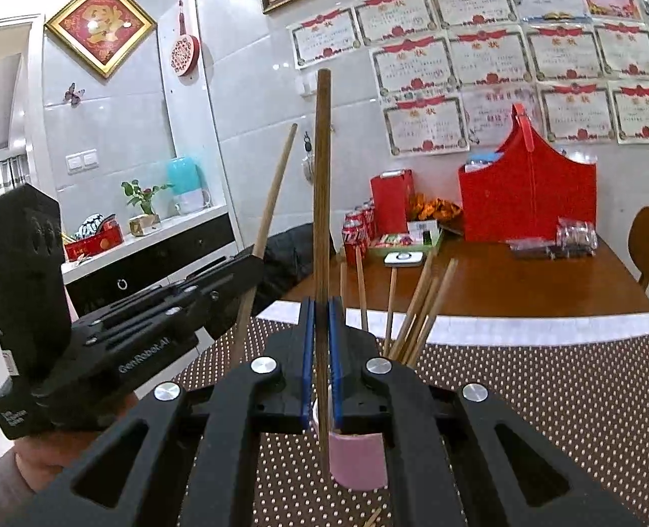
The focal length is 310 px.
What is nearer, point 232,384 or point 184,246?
point 232,384

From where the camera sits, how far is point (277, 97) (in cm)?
112.9

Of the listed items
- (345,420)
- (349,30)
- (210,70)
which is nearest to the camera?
(345,420)

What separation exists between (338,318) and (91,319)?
6.16 inches

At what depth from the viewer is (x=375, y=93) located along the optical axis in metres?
0.944

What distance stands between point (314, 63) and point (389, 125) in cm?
38.4

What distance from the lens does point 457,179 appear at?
938 millimetres

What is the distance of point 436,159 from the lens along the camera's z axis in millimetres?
948

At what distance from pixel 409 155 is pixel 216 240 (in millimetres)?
955

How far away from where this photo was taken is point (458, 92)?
81.2 cm

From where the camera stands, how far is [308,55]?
985 millimetres

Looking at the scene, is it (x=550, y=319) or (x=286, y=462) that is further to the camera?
(x=550, y=319)

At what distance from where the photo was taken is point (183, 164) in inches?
54.28

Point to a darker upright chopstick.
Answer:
(322, 170)

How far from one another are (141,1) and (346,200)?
171.0 centimetres

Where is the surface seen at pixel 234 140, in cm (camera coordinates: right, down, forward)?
(-42.3, -56.6, 132.6)

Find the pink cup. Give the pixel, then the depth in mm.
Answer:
(360, 466), 247 mm

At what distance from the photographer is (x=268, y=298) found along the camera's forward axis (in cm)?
82.2

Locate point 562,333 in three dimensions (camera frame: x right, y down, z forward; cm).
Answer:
(38.0, 12.5, 38.1)
